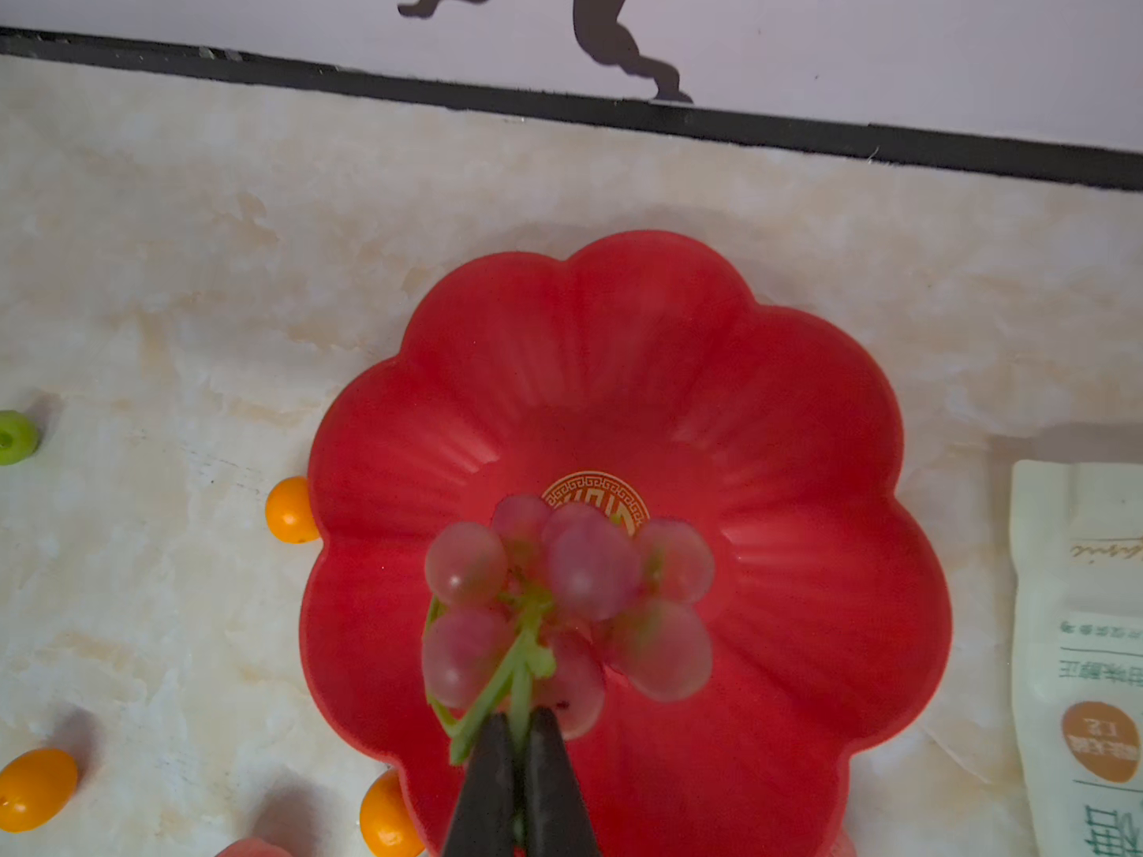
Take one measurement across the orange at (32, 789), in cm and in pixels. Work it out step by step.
True size ≈ 3.1 cm
Edges: (8, 765), (56, 814)
Size in the image = √((56 - 8)² + (814 - 765)²) = 69 px
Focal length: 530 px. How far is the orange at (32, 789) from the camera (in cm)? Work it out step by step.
Distance = focal length · true size / size in the image = 530 · 3.1 / 69 = 23.8 cm
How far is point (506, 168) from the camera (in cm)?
32.9
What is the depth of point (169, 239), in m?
0.36
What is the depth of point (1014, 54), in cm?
26.9
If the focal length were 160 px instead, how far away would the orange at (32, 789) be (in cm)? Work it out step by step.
Distance = focal length · true size / size in the image = 160 · 3.1 / 69 = 7.2 cm
